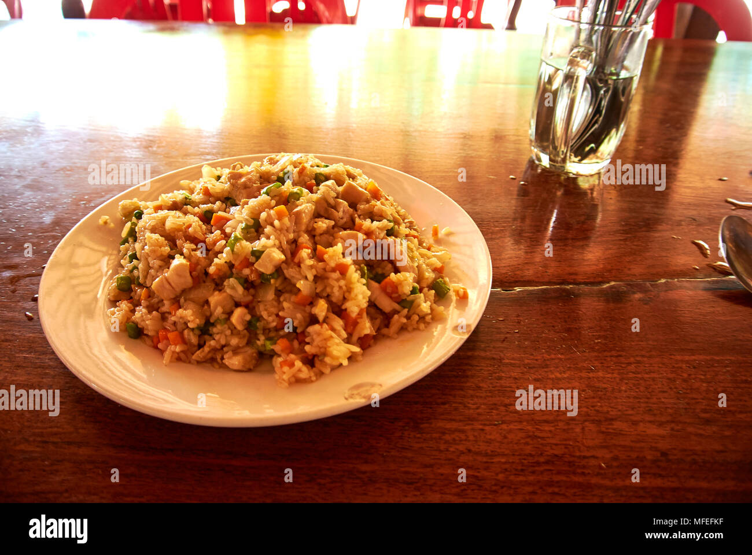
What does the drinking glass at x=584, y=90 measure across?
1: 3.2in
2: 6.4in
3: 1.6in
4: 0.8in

1

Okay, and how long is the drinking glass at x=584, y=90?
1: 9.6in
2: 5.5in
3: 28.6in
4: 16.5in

2

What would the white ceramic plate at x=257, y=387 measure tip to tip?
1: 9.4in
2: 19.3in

1

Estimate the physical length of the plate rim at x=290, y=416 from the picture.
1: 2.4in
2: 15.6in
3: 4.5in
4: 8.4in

4

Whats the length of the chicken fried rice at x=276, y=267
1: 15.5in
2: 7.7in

2

